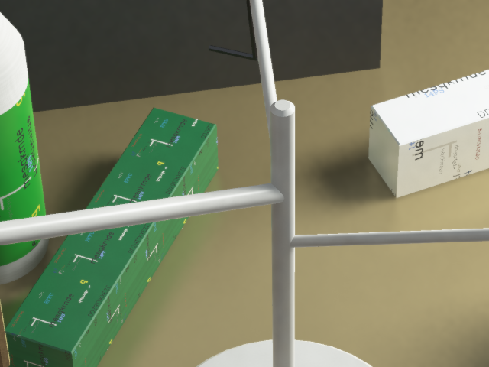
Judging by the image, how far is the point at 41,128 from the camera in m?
1.181

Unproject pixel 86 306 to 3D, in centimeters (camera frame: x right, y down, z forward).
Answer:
(-8.5, 6.6, 102.2)

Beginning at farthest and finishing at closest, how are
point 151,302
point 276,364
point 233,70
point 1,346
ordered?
point 233,70 > point 151,302 > point 276,364 > point 1,346

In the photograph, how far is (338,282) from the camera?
3.555ft

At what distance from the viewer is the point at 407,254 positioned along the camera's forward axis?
109.8 cm

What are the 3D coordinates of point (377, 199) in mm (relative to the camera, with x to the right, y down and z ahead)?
(79, 10, 1131)

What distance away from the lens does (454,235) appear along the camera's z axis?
833 millimetres

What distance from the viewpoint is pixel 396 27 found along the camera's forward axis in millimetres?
1245

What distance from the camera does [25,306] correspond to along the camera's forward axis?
1022 mm

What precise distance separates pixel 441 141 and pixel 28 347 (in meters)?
0.277

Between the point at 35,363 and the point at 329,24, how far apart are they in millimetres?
306

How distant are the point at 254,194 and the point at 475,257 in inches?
11.20

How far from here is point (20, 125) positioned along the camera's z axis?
102.2 cm

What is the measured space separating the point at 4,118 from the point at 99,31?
0.539 ft

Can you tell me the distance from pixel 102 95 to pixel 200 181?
0.107 m

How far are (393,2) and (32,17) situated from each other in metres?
0.260

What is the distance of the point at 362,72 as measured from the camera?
1214 millimetres

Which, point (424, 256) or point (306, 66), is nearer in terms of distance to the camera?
point (424, 256)

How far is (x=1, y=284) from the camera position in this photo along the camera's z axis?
108.7 centimetres

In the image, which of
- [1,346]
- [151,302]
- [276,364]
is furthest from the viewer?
[151,302]

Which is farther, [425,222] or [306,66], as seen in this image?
[306,66]

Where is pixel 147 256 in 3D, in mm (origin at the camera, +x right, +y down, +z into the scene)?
(-55, 41, 1072)

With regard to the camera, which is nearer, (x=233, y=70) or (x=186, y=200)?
(x=186, y=200)
